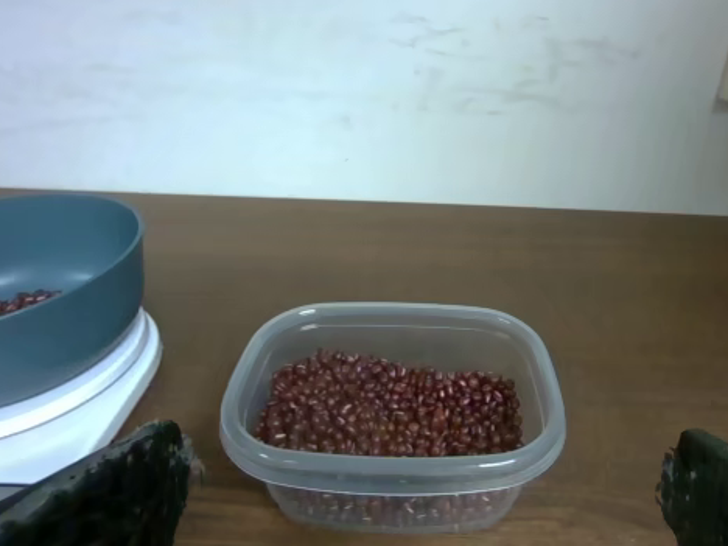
To be level with the bowl at (x=27, y=243), the gripper must still advance 25 centimetres.
